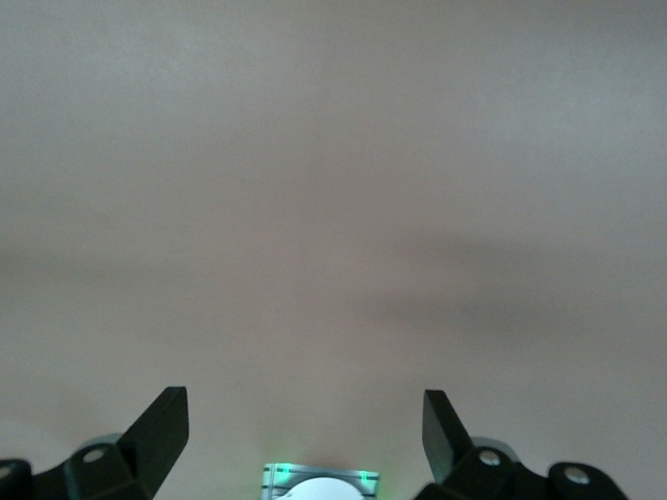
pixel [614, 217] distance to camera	21.9 inches
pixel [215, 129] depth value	20.3 inches
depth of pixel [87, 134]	20.3 inches
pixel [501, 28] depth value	19.3 inches
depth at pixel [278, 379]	24.4 inches
